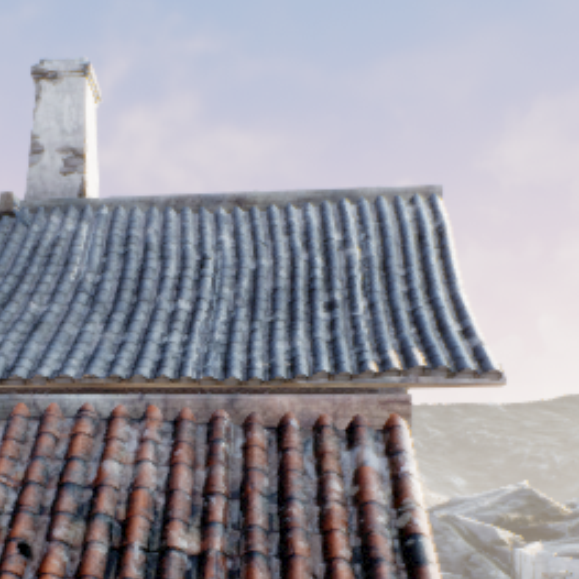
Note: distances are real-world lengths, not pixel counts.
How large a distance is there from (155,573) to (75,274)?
20.8ft

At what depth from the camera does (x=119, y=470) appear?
12.9ft

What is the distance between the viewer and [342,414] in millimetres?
4423

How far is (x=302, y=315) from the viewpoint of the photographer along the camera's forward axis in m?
8.61

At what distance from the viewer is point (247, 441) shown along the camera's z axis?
420 cm

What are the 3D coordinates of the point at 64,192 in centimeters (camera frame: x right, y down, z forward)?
(-342, -144, 1065)

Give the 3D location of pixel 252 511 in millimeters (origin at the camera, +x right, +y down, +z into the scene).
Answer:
(-203, 1222, 3750)

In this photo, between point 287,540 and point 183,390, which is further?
point 183,390

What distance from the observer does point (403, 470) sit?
13.4 ft

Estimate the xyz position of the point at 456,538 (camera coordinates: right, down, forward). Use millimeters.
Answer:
(10093, 15435, 43887)

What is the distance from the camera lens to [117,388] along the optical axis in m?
7.69

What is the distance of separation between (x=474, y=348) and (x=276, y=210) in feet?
12.2

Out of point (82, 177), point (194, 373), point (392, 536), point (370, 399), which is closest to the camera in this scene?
point (392, 536)

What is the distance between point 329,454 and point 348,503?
0.33m

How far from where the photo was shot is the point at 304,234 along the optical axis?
9.96 metres

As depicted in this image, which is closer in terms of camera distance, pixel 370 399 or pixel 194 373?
pixel 370 399

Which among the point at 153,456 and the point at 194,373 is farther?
the point at 194,373

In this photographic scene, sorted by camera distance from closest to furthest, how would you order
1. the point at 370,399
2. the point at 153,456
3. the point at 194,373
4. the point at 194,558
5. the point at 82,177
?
the point at 194,558, the point at 153,456, the point at 370,399, the point at 194,373, the point at 82,177

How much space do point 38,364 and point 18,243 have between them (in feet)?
9.49

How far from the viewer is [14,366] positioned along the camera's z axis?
733 cm

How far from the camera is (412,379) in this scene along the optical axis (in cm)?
761

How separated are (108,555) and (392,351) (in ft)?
16.2

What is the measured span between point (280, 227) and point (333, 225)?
2.29 feet
